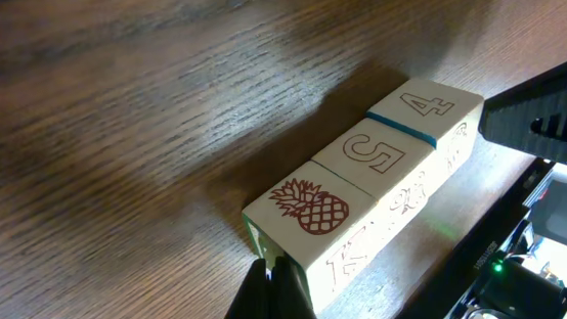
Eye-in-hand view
1. Seen from the camera, which is farther off, pixel (x=524, y=220) or pixel (x=307, y=212)?
pixel (x=524, y=220)
2. Seen from the camera, which is farther off, pixel (x=252, y=181) or pixel (x=30, y=284)?
pixel (x=252, y=181)
3. Seen from the camera, which is farther off, the pineapple block at (x=309, y=208) or pixel (x=297, y=306)?
the pineapple block at (x=309, y=208)
4. Please report the distance between the lens and pixel (x=212, y=252). I need it in cm.
10.6 cm
5. Pixel (x=252, y=181) from the pineapple block at (x=309, y=208), distance in cm?
2.0 cm
6. how far pixel (x=30, y=284) from pixel (x=524, y=220)
I need it in cm.
45.5 cm
7. Say the depth of pixel (x=315, y=106). I need it in cm.
10.9 cm
